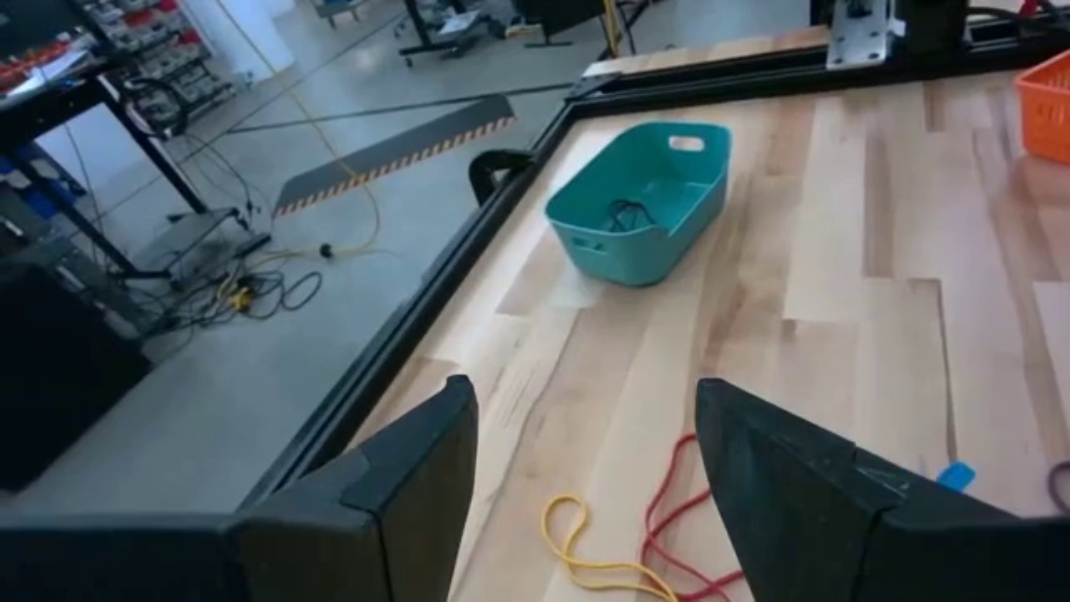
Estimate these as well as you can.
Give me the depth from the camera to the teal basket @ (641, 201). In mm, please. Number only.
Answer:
493
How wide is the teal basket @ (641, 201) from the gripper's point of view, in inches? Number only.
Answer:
6.6
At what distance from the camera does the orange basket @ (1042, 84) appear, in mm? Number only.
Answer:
354
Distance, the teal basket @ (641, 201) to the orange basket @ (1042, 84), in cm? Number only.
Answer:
28.1
